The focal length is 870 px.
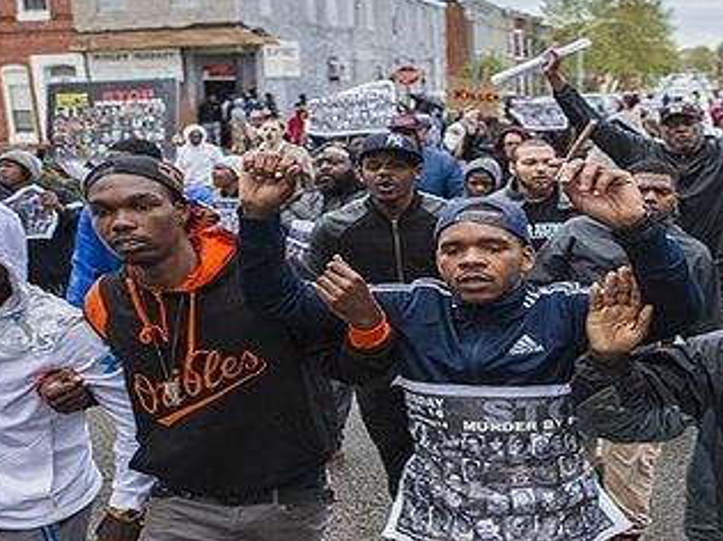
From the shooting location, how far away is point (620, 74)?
51.0m

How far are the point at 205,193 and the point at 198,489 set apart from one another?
4.59m

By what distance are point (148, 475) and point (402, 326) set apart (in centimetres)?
100

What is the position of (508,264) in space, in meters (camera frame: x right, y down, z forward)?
(0.41, -0.02, 2.40)

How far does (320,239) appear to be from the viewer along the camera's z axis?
446cm

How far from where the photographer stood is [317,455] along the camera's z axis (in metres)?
2.86

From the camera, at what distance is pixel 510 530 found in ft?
7.66

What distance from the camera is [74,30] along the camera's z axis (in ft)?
90.0

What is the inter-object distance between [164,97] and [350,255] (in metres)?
10.8

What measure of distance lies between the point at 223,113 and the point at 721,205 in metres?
19.3

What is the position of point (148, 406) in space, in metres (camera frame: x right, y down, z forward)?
(-0.65, 0.42, 2.84)

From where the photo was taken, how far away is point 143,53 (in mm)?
26601

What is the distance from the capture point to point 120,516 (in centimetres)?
292

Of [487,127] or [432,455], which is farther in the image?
[487,127]

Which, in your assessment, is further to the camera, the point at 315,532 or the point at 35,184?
the point at 35,184

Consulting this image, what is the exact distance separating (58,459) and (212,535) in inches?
25.0

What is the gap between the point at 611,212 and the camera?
2146 mm

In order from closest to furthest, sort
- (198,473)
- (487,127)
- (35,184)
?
(198,473) < (35,184) < (487,127)

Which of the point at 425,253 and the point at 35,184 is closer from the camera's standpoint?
the point at 425,253

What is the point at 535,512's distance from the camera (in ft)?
7.66

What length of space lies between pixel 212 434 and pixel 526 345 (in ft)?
3.36

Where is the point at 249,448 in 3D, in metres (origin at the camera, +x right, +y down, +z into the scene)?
(-0.34, 0.55, 2.78)

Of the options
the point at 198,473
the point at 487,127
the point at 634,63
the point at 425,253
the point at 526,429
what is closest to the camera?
the point at 526,429
